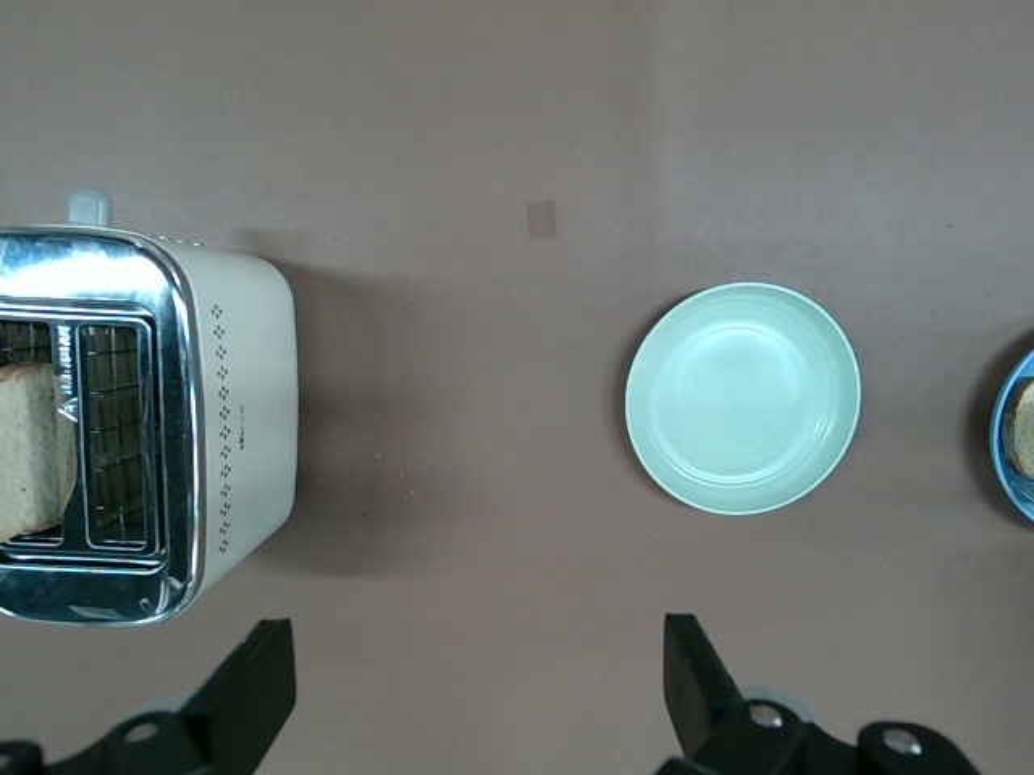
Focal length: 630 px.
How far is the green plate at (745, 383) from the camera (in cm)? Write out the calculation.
Actual span ≈ 20.0 cm
Edge pixels: (626, 398), (860, 398)
Span in the image = 860 - 626 = 234 px
Distance from the camera = focal length * actual span / span in the image = 630 * 20.0 / 234 = 53.8 cm
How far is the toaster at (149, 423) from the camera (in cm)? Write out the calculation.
Actual span ≈ 24.0 cm
Edge pixels: (149, 236), (149, 622)
Span in the image = 622 - 236 = 386 px
Distance from the camera = focal length * actual span / span in the image = 630 * 24.0 / 386 = 39.2 cm
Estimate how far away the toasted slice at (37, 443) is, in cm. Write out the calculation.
Actual span ≈ 10.2 cm
Edge pixels: (37, 364), (37, 530)
Span in the image = 530 - 364 = 166 px
Distance from the camera = focal length * actual span / span in the image = 630 * 10.2 / 166 = 38.7 cm
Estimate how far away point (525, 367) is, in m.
0.549
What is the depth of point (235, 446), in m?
0.421
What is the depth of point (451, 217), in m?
0.532
